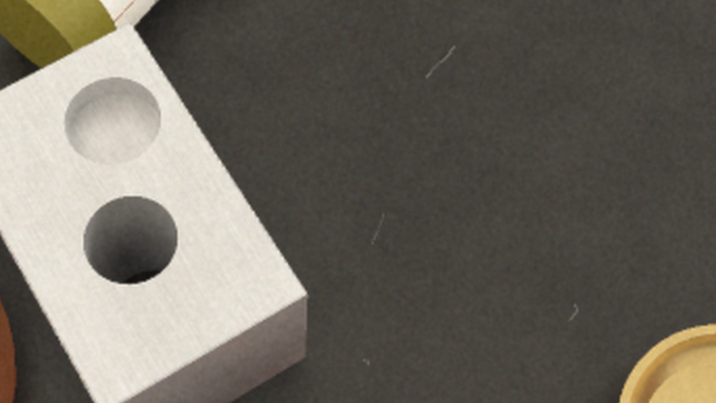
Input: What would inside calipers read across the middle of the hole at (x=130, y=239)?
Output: 2.3 centimetres
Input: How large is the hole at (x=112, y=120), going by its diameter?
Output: 2.4 centimetres
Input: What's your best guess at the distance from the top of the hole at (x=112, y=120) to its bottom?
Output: 0.9 centimetres
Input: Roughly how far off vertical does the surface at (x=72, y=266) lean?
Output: 90°
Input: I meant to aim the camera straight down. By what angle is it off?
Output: 23°
